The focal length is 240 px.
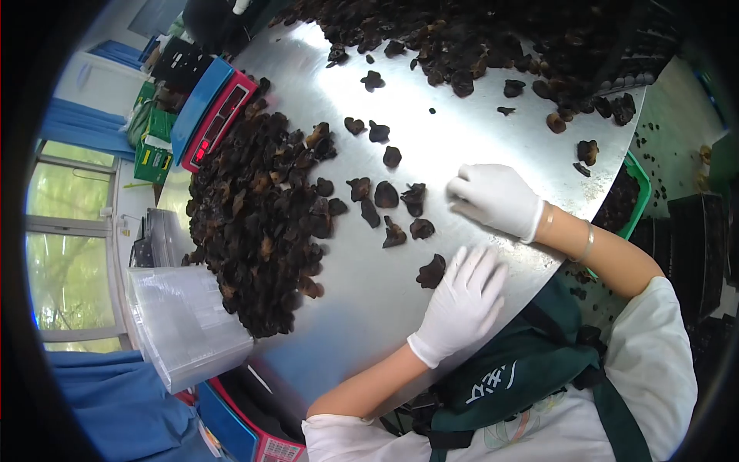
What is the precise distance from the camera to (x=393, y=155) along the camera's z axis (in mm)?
337

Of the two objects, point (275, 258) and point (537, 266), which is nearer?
point (537, 266)

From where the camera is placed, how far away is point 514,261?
28.5 cm

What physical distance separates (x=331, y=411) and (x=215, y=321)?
29.7 centimetres

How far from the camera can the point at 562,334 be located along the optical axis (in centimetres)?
28.9

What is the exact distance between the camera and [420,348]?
0.897ft

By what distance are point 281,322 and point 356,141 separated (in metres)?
0.348

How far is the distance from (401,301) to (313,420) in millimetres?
231

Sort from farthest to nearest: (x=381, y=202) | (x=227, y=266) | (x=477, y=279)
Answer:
(x=227, y=266) > (x=381, y=202) > (x=477, y=279)

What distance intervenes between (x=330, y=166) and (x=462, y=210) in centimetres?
22.9

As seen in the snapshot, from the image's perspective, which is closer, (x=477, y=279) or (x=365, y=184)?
(x=477, y=279)

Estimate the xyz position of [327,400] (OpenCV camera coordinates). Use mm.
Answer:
(-90, 249, 285)

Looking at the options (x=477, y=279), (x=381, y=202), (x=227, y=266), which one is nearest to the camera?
(x=477, y=279)

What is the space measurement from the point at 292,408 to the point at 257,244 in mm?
381

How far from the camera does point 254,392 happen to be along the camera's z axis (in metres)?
0.408

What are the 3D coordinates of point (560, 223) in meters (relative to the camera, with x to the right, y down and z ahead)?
(0.209, -0.013, 0.227)

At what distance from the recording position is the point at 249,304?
0.394m

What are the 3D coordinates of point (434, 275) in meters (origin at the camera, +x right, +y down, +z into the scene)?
(0.062, 0.053, 0.299)

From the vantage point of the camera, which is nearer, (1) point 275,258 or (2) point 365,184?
(2) point 365,184

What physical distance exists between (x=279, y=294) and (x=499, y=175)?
0.390 metres

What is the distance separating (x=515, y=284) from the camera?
0.283 metres

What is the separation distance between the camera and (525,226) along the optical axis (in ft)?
0.803

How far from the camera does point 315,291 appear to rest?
14.51 inches
